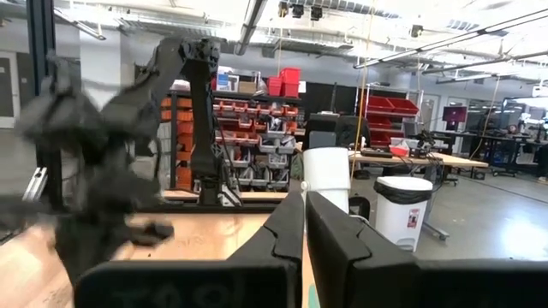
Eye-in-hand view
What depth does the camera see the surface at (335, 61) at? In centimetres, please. The surface at (335, 61) sits about 500.4cm away.
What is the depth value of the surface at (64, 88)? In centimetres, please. It's 31.1cm away.
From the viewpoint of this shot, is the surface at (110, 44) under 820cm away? yes
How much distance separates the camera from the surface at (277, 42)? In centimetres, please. The camera is 469.2cm from the surface at (277, 42).
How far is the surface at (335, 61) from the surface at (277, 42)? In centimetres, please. Looks like 111.0cm.
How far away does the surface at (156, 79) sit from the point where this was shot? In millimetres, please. The camera is 436mm from the surface at (156, 79).
